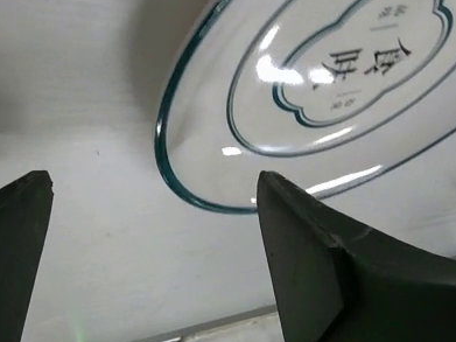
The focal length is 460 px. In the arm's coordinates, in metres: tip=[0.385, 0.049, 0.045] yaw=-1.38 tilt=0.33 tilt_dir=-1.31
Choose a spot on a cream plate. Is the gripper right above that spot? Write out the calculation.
Cream plate: at (371, 30)
Where the gripper would land: (128, 121)
Offset right in the picture ~ 0.092 m
Offset up in the picture ~ 0.022 m
Picture right, in the arm's axes = (cos(yaw), sin(yaw)) = (cos(-1.38), sin(-1.38)) = (0.190, -0.982)
Picture up, in the arm's axes = (-sin(yaw), cos(yaw)) = (0.982, 0.190)
Move = offset right * picture right + offset up * picture up = 0.092 * (0.190, -0.982) + 0.022 * (0.982, 0.190) = (0.039, -0.086) m
New position = tip + move = (0.385, 0.049) + (0.039, -0.086) = (0.424, -0.037) m
Distance to move = sqrt(0.039**2 + (-0.086)**2) = 0.094 m
Lined up (within 0.02 m)? 0.094 >= 0.02, so no
